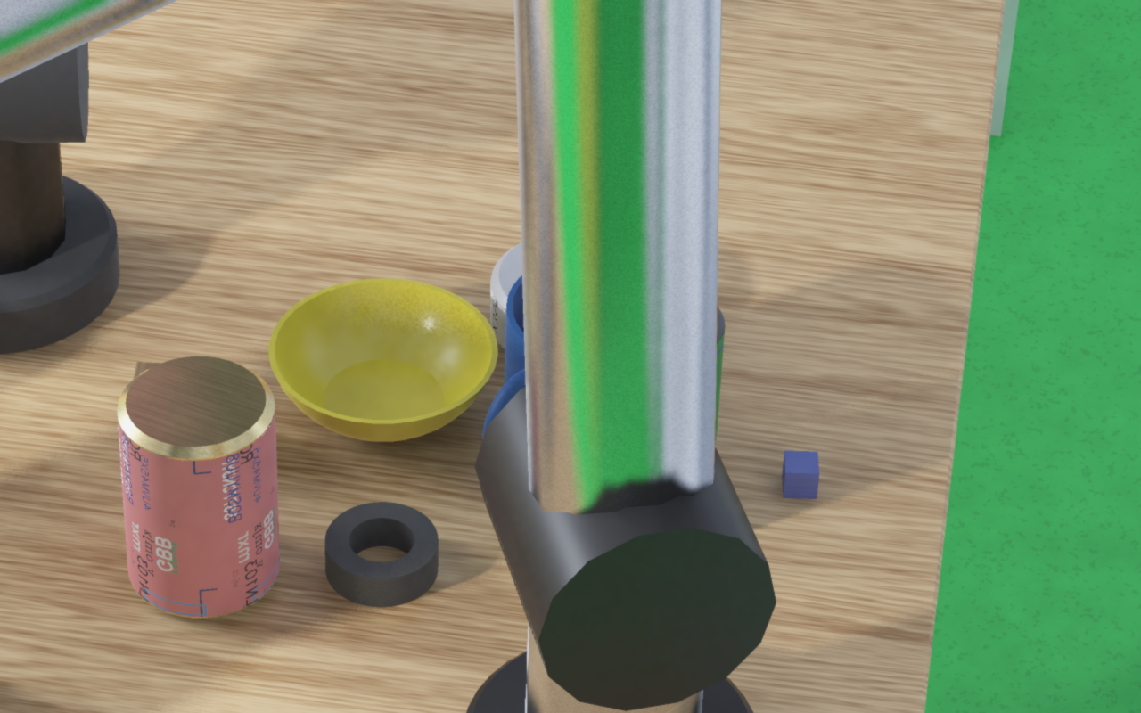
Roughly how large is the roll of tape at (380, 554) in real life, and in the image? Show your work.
Actual size ≈ 5.5 cm
Opposite edges: (325, 554), (438, 554)
Size in the image = 438 − 325 = 113 px
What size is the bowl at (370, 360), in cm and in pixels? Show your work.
Actual size ≈ 11.6 cm
Opposite edges: (269, 360), (496, 360)
Size in the image = 496 − 269 = 227 px
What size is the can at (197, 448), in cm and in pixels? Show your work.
Actual size ≈ 12.6 cm
Opposite edges: (194, 356), (203, 617)
Size in the image = √((203 − 194)² + (617 − 356)²) = 261 px
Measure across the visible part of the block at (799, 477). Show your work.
Actual size ≈ 2.4 cm
Opposite edges: (799, 498), (801, 451)
Size in the image = √((801 − 799)² + (498 − 451)²) = 47 px
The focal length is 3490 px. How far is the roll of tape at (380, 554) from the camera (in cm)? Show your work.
Depth = focal length × actual size ÷ size in the image = 3490 × 5.5 ÷ 113 = 169.9 cm
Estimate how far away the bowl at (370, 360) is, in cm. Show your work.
Depth = focal length × actual size ÷ size in the image = 3490 × 11.6 ÷ 227 = 178.3 cm
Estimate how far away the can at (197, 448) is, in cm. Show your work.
Depth = focal length × actual size ÷ size in the image = 3490 × 12.6 ÷ 261 = 168.5 cm
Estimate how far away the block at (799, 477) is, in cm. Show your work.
Depth = focal length × actual size ÷ size in the image = 3490 × 2.4 ÷ 47 = 178.2 cm
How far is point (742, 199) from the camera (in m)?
1.961
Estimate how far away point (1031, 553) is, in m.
2.906
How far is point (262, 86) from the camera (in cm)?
203.1
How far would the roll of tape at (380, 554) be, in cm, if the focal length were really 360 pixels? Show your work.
Depth = focal length × actual size ÷ size in the image = 360 × 5.5 ÷ 113 = 17.5 cm
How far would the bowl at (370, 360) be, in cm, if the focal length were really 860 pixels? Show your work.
Depth = focal length × actual size ÷ size in the image = 860 × 11.6 ÷ 227 = 43.9 cm
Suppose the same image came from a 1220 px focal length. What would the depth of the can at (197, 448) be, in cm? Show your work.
Depth = focal length × actual size ÷ size in the image = 1220 × 12.6 ÷ 261 = 58.9 cm
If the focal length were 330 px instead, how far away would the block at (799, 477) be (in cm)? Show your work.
Depth = focal length × actual size ÷ size in the image = 330 × 2.4 ÷ 47 = 16.9 cm
